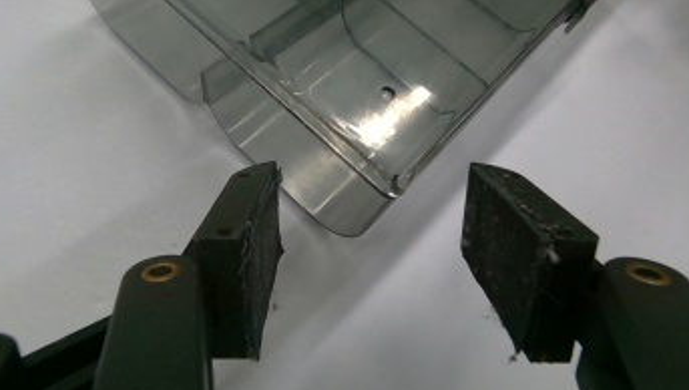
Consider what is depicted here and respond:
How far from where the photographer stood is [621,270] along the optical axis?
0.068 meters

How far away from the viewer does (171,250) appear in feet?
0.397

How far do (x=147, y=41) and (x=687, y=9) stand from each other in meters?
0.245

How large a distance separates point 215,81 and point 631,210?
15.2 cm

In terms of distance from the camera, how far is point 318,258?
130 mm

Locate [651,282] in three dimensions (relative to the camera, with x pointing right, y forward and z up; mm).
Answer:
(46, 66, -13)

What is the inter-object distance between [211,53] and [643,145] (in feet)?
0.552

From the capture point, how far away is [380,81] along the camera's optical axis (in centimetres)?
15.5

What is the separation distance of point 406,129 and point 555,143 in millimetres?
61

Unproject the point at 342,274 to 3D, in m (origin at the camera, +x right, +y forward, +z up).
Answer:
(-0.001, 0.130, -0.024)

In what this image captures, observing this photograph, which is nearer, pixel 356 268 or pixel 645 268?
pixel 645 268

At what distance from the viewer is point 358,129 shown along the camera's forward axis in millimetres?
146

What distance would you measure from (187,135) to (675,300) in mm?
124

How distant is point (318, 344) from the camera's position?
12.2cm

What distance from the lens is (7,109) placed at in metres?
0.126

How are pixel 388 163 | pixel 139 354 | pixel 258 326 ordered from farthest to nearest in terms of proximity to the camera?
1. pixel 388 163
2. pixel 258 326
3. pixel 139 354

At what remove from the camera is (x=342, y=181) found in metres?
0.138

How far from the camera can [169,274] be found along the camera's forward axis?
6.8cm

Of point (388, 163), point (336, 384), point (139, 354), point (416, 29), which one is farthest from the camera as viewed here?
point (416, 29)

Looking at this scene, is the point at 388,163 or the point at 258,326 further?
the point at 388,163

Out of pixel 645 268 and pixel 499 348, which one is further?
pixel 499 348

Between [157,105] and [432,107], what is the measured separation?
93 millimetres

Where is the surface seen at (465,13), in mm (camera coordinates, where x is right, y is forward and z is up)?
(49, 178, 74)
